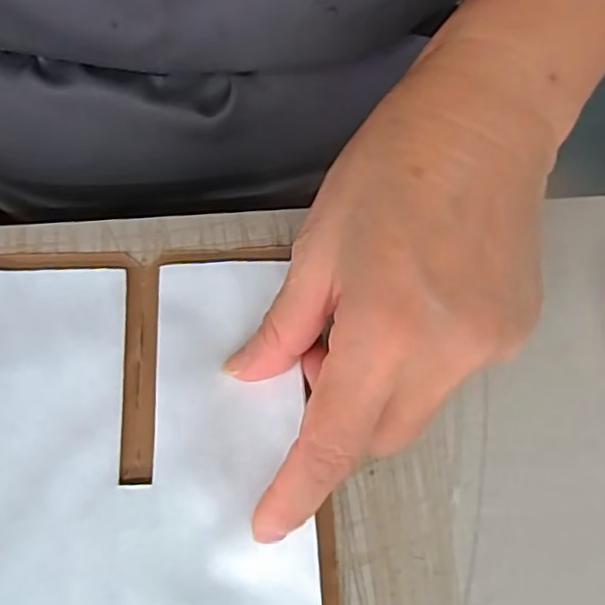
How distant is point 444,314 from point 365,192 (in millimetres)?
44

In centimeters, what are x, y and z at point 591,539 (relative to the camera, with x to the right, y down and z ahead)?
(10.4, 8.9, 24.7)

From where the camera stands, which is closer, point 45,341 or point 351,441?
point 351,441

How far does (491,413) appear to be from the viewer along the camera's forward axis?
26.0 cm

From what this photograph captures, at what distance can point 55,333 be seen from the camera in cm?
25.0

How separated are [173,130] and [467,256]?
6.17 inches

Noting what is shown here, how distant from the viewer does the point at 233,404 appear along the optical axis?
0.25 meters

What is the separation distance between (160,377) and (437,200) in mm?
127

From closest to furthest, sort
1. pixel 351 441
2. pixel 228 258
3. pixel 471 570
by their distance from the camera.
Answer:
pixel 351 441 < pixel 471 570 < pixel 228 258

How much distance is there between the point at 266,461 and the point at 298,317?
0.06 metres

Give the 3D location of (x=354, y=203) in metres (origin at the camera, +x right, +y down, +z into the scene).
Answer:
(0.014, -0.030, 0.201)

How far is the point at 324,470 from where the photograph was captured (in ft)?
0.64

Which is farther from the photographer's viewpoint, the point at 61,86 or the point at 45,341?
the point at 61,86

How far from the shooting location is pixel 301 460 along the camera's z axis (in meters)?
0.20

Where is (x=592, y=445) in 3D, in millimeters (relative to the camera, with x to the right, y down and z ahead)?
(110, 57, 262)

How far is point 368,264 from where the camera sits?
19.0cm

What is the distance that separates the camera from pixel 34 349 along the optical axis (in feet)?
0.80

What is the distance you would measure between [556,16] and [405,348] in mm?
114

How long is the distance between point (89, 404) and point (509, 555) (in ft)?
0.55

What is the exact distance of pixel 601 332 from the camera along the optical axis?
282 mm

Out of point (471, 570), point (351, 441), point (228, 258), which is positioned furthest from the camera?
point (228, 258)

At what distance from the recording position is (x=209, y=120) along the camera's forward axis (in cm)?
28.5
